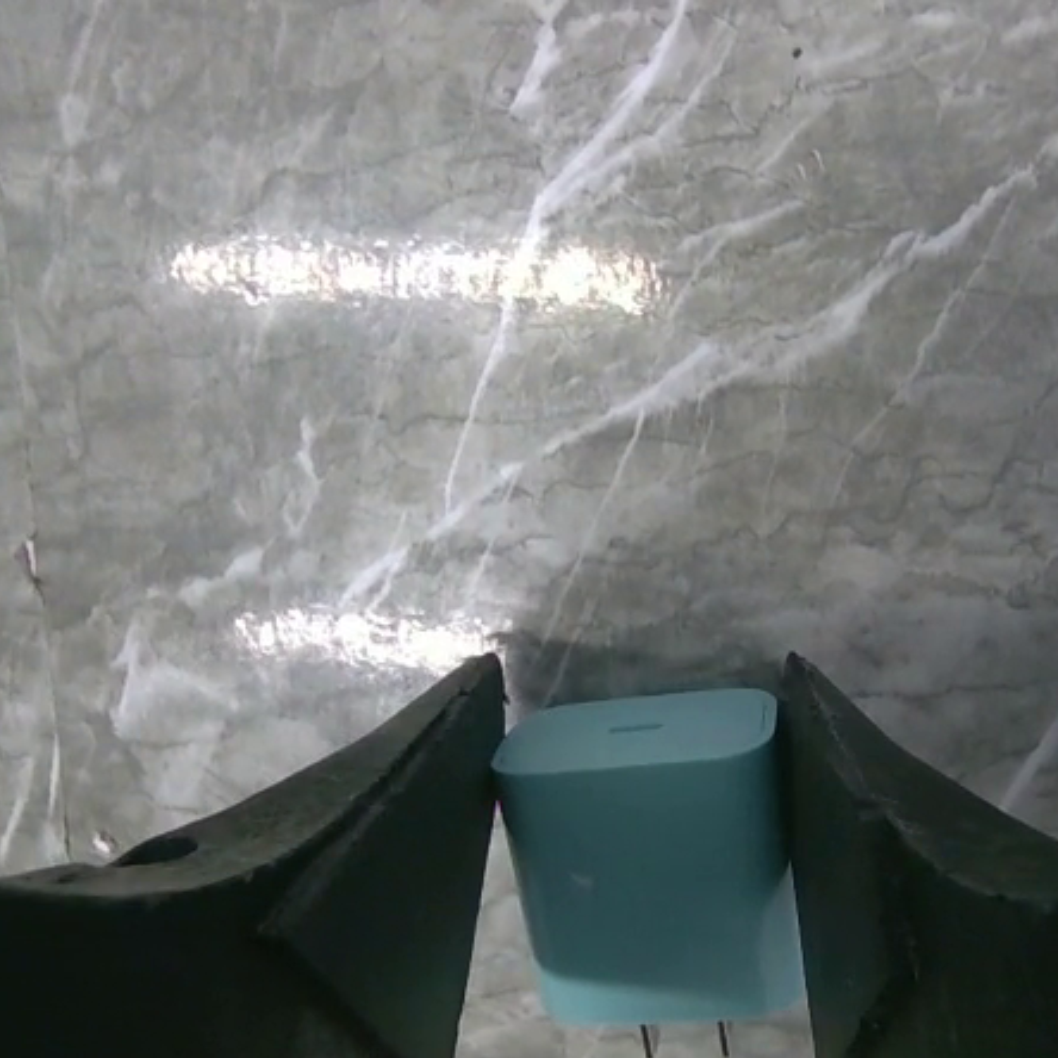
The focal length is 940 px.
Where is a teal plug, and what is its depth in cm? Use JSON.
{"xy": [642, 811], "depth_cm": 12.7}
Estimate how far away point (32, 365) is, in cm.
15.7
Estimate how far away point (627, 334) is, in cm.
14.3
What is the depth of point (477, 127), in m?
0.14
